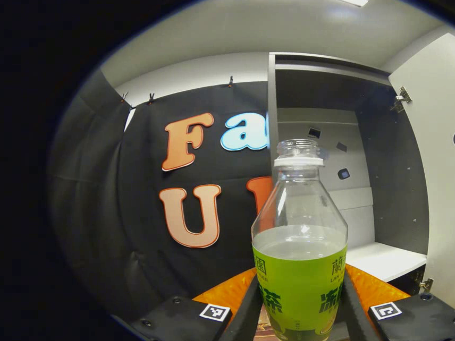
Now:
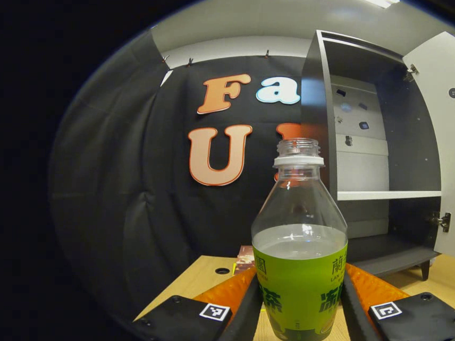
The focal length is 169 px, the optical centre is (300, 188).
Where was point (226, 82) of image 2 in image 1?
[187, 126]
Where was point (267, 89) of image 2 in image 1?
[232, 132]
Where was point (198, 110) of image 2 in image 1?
[163, 166]
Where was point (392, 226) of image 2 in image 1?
hidden
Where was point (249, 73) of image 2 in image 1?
[212, 111]
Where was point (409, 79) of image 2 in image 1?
[398, 109]
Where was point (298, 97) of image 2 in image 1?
[267, 140]
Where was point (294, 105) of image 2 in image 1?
[263, 151]
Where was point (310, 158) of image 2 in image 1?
moved
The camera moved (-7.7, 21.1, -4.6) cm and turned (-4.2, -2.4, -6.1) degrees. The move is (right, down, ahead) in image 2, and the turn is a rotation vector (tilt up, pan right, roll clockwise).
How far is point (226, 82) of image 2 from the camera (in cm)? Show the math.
Match in image 1: (187, 126)
Lens distortion: too large to triangulate
Depth by eye ≈ 70.1 cm
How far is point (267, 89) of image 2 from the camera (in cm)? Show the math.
Match in image 1: (232, 132)
Lens distortion: too large to triangulate
Depth by eye ≈ 73.6 cm
